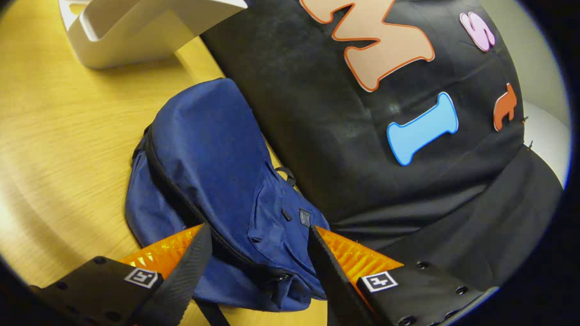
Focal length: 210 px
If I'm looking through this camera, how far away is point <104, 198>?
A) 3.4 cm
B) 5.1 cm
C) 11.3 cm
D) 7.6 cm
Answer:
C
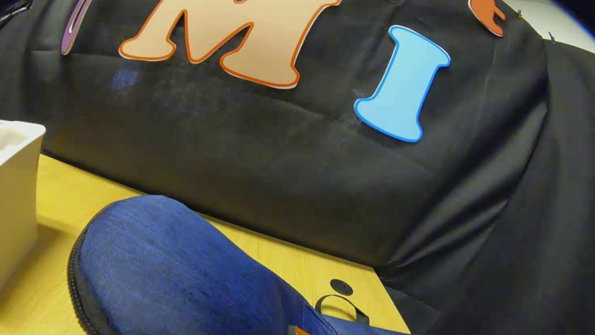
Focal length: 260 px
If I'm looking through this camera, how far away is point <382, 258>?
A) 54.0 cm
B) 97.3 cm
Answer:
A
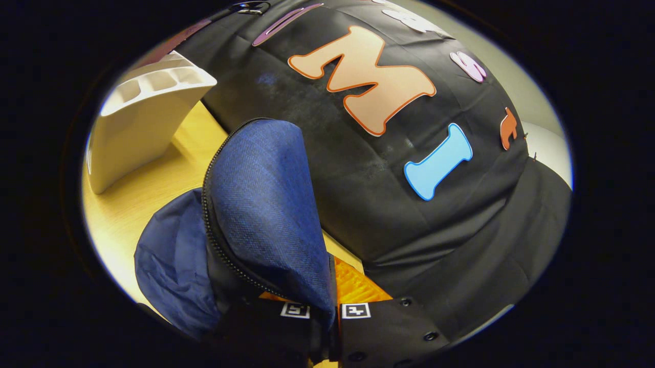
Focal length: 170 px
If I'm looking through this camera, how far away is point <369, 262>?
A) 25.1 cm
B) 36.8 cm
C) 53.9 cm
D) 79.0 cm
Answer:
C
